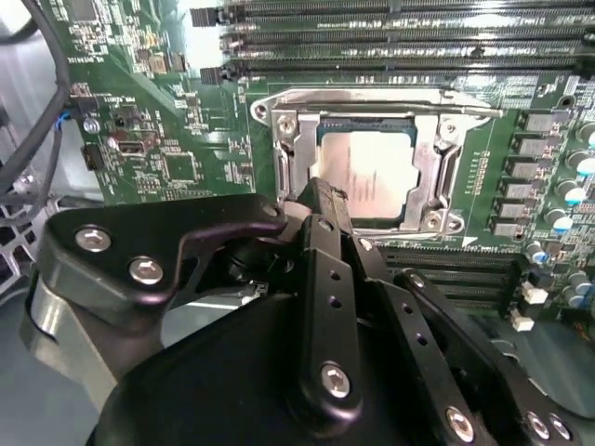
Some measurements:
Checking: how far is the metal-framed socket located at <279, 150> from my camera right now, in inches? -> approximately 6.8 inches
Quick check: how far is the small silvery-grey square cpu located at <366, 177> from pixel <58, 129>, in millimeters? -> approximately 139 millimeters
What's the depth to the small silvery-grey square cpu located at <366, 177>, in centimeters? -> approximately 17.0 centimeters
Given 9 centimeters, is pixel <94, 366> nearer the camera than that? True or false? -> true
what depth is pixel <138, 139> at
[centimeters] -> approximately 17.4 centimeters
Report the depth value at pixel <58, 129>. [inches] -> approximately 6.3 inches
